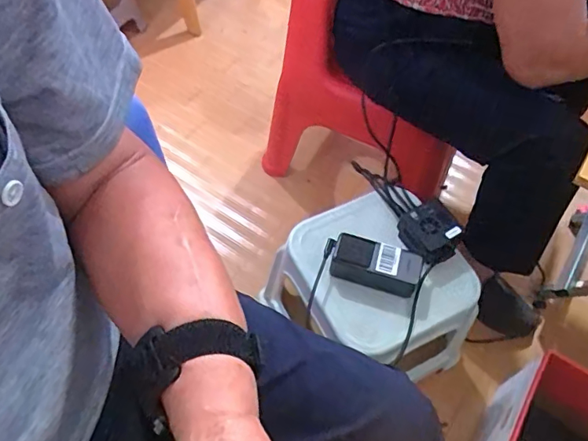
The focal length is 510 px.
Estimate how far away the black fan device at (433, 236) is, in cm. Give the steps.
Opposite edges: (412, 209), (450, 257)
Real size ≈ 9.8 cm
Size in the image = √((450 − 412)² + (257 − 209)²) = 61 px
Distance = focal length × real size ÷ size in the image = 510 × 9.8 ÷ 61 = 81.9 cm
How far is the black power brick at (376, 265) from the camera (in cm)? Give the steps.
Opposite edges: (333, 252), (420, 277)
Real size ≈ 13.9 cm
Size in the image = √((420 − 333)² + (277 − 252)²) = 91 px
Distance = focal length × real size ÷ size in the image = 510 × 13.9 ÷ 91 = 77.9 cm
